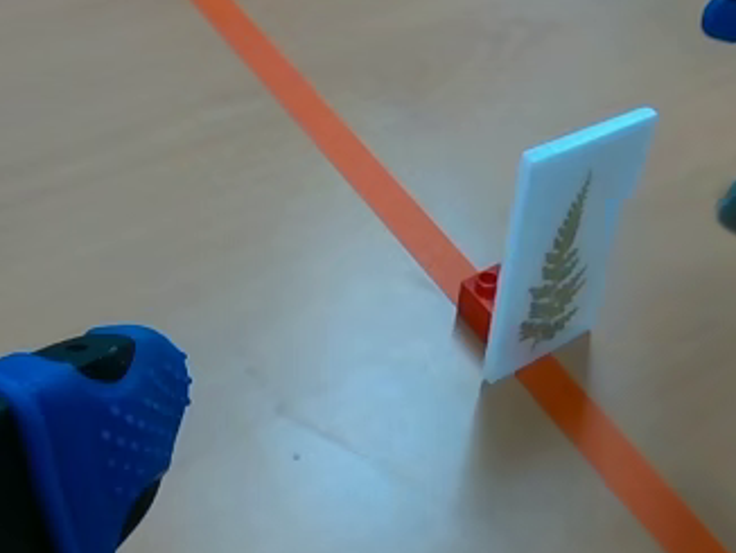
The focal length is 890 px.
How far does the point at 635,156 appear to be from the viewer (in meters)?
0.297

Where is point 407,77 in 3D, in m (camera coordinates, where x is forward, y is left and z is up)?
(0.454, -0.021, 0.100)

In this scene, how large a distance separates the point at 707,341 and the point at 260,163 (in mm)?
212

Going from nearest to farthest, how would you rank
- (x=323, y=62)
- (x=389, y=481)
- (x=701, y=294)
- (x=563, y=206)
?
1. (x=563, y=206)
2. (x=389, y=481)
3. (x=701, y=294)
4. (x=323, y=62)

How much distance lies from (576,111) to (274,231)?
0.169 meters

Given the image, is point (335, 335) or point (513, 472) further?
point (335, 335)

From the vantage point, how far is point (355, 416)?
335 millimetres

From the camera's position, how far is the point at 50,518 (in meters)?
0.092

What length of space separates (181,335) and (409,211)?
114 mm

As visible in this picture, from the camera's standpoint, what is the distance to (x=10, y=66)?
0.443 meters

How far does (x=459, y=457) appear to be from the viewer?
1.066 ft

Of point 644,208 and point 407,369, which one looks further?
point 644,208

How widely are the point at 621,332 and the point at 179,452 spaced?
0.596ft

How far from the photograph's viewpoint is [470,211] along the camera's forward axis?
40.0cm

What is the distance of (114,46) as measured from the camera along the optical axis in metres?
0.456

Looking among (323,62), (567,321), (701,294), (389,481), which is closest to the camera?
(389,481)

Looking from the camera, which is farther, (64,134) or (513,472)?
(64,134)

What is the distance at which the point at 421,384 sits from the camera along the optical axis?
34.4 cm

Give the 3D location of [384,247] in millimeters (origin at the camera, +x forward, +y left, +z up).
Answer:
(385, -8, 12)

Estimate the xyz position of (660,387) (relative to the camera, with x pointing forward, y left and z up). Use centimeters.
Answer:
(34.7, -11.8, -4.5)

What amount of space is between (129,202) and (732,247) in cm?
26.9

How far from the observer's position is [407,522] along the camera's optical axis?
309 mm
